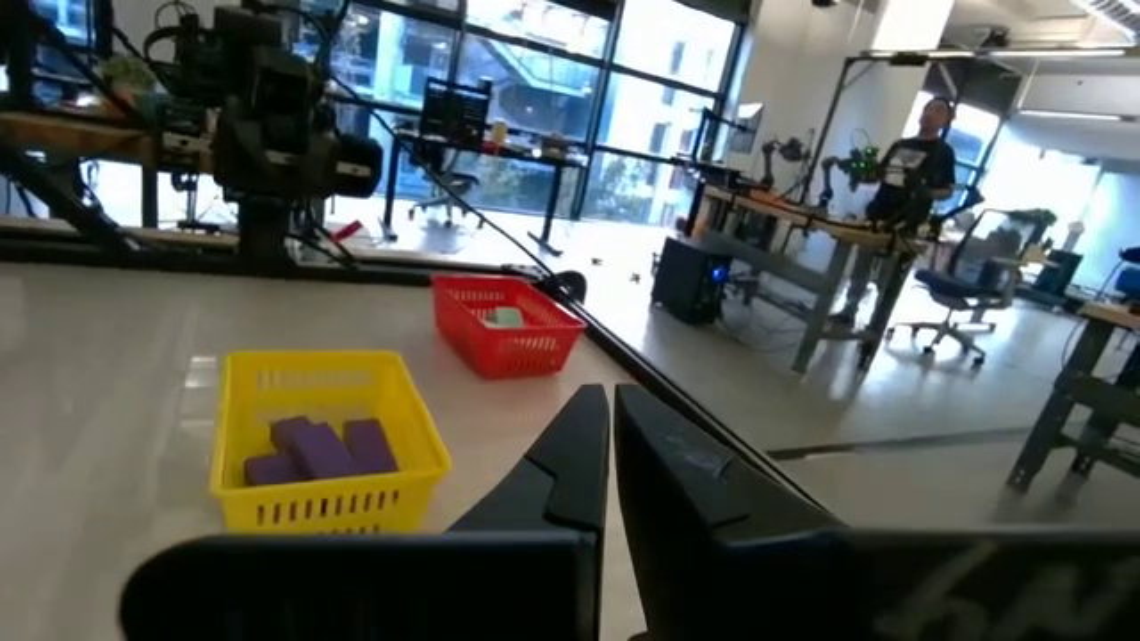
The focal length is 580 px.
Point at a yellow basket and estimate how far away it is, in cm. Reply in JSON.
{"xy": [333, 389], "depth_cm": 40.3}
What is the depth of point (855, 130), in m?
3.732
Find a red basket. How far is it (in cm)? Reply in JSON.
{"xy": [504, 353], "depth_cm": 52.9}
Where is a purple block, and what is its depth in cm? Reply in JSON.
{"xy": [271, 469], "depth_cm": 32.8}
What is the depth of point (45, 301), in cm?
50.1
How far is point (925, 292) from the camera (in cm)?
412.9
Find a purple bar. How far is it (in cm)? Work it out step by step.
Pixel: (317, 451)
Edge pixels: (301, 467), (340, 443)
Span in pixels = √((340 − 301)² + (467 − 443)²) = 46 px
True span ≈ 2.5 cm
Depth = focal length × true span / span in pixels = 580 × 2.5 / 46 = 31.5 cm
